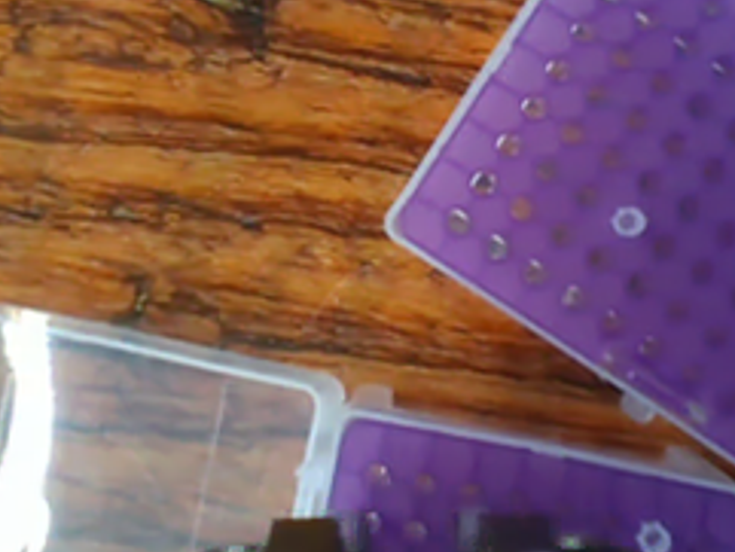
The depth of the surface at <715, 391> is 10.4in.
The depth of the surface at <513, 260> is 10.4in.
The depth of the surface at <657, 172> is 10.3in.
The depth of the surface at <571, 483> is 10.4in.
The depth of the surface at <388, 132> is 12.1in.
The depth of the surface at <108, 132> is 12.1in.
